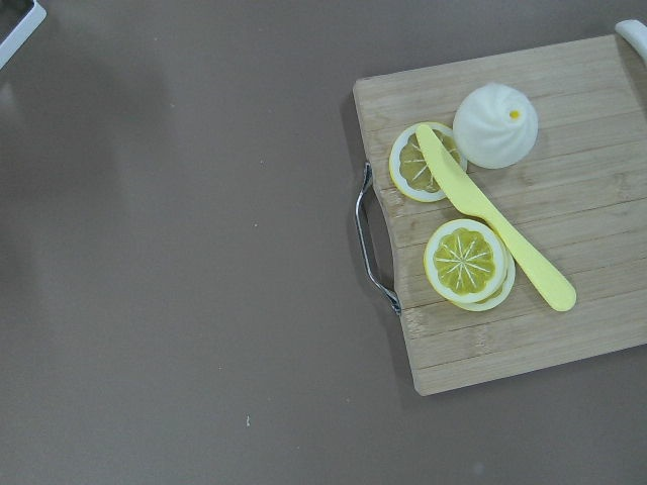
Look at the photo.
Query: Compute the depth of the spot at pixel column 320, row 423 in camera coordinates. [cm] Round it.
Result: about 35 cm
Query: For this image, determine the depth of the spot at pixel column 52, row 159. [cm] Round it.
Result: about 35 cm
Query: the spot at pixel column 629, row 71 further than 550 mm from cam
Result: no
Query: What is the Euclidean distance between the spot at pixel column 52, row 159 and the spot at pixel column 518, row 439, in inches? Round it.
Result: about 16 in
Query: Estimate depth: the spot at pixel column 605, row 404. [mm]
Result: about 367 mm
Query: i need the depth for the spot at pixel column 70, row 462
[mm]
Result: about 342 mm
